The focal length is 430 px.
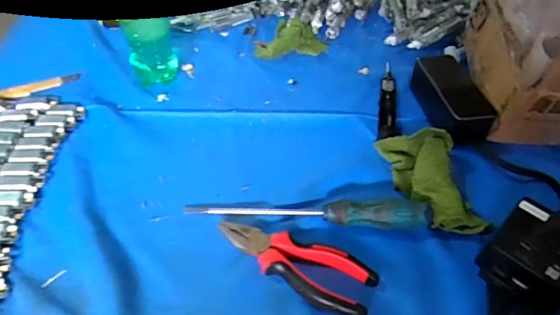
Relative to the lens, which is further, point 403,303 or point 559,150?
point 559,150

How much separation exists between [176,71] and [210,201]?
0.811ft

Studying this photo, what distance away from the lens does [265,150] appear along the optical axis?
513 mm

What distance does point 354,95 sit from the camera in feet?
1.934

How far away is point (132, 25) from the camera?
1.783 feet

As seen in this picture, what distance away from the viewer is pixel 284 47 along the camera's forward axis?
2.113 ft

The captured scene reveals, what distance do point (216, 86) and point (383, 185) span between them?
0.271m

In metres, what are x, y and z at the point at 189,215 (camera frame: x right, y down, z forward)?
(-0.095, 0.060, 0.450)

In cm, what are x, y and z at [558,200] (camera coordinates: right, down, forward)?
(30.3, 4.6, 46.8)

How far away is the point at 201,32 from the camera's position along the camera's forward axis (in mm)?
692

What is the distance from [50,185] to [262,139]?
241mm

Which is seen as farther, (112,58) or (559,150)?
(112,58)

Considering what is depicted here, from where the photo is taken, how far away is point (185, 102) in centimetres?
57.7

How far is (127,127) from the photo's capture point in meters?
0.536

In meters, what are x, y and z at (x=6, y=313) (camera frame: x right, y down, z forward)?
(-0.237, 0.134, 0.372)

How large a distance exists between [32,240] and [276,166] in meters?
0.260

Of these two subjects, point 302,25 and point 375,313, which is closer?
point 375,313

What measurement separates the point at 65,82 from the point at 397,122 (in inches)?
18.06

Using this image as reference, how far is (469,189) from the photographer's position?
0.485 m

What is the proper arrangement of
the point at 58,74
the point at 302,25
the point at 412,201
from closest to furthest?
the point at 412,201 < the point at 58,74 < the point at 302,25

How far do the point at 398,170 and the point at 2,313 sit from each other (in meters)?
0.410

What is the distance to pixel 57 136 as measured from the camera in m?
0.516

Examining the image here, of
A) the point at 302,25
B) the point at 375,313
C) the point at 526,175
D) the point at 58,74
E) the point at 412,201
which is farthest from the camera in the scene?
the point at 302,25
